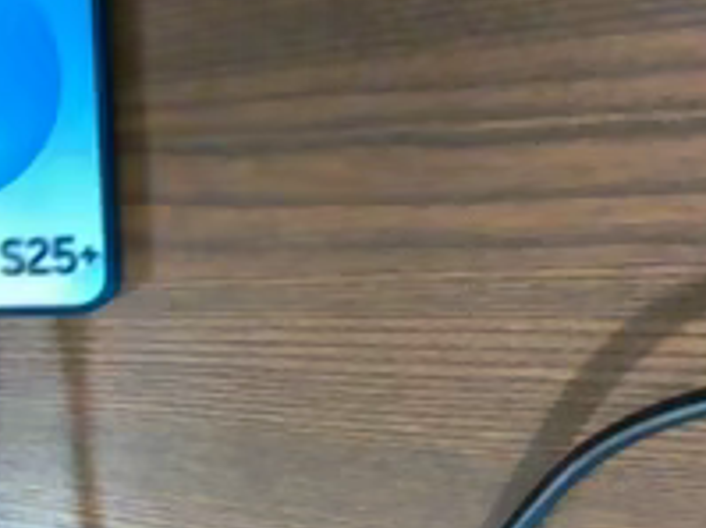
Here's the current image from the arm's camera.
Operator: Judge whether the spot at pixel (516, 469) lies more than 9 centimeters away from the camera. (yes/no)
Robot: yes
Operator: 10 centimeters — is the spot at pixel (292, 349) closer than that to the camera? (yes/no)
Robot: no
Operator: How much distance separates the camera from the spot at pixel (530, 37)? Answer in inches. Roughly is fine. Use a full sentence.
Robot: The spot at pixel (530, 37) is at a depth of 9 inches.
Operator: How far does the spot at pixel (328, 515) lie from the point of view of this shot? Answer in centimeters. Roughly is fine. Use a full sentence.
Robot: From where the picture was taken, the spot at pixel (328, 515) is about 25 centimeters away.
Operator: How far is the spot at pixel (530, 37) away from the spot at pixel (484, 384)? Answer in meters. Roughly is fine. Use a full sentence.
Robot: Taking depth into account, the spot at pixel (530, 37) and the spot at pixel (484, 384) are 0.07 meters apart.
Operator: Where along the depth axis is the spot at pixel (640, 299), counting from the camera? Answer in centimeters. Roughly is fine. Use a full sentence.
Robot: Along the camera's viewing axis, the spot at pixel (640, 299) is 22 centimeters out.
